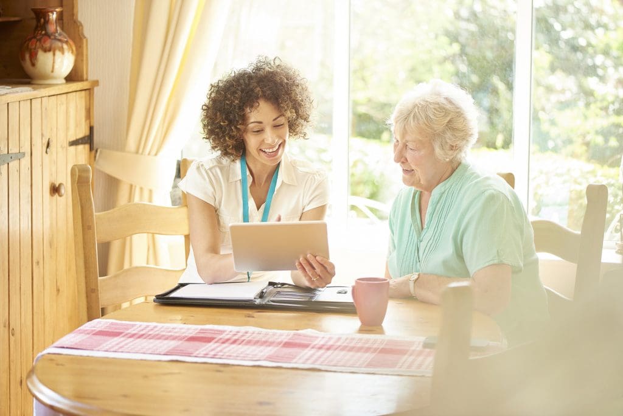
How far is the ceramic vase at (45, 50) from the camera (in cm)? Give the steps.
Opposite edges: (48, 7), (48, 84)
Actual size ≈ 24.7 cm
Size in pixels = 84 − 7 = 77 px
Focal length ≈ 1540 px
Distance from the camera = focal length × actual size / size in pixels = 1540 × 24.7 / 77 = 494.0 cm
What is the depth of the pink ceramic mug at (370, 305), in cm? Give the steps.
Opposite edges: (370, 277), (370, 327)
Actual size ≈ 11.6 cm
Size in pixels = 327 − 277 = 50 px
Distance from the camera = focal length × actual size / size in pixels = 1540 × 11.6 / 50 = 357.3 cm
